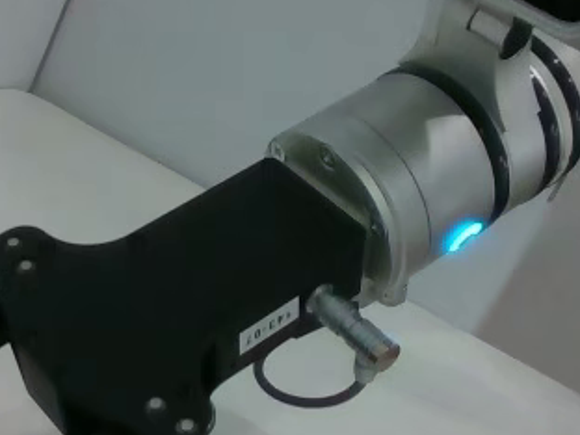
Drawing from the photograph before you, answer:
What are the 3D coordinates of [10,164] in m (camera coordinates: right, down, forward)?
(-0.173, -0.033, 0.689)

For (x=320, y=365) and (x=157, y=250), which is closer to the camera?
(x=157, y=250)

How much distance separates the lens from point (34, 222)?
617 millimetres

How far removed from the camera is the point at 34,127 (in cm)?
79.3

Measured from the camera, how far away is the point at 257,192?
32.6 cm

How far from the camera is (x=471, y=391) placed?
2.331ft

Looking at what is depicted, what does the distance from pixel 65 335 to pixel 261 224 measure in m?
0.066

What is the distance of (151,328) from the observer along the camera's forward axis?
288 millimetres

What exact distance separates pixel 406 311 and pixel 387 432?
229 mm

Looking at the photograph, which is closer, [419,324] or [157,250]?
[157,250]

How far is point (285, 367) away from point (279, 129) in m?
0.280

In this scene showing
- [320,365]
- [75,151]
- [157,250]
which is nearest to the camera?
[157,250]

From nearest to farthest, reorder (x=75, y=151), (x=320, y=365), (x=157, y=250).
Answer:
(x=157, y=250), (x=320, y=365), (x=75, y=151)

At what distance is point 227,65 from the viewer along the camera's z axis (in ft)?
2.766

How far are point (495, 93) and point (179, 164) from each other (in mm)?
534

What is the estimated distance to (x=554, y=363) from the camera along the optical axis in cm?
193.3

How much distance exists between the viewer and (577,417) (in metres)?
0.764

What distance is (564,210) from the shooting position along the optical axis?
6.125 feet

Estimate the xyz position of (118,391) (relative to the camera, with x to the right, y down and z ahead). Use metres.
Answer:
(-0.042, 0.043, 0.275)

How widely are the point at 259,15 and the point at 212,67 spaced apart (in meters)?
0.052

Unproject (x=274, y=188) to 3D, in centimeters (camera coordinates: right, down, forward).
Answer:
(-0.5, -0.8, 32.8)

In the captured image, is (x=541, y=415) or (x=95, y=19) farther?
(x=95, y=19)

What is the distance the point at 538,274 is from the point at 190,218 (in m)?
1.642
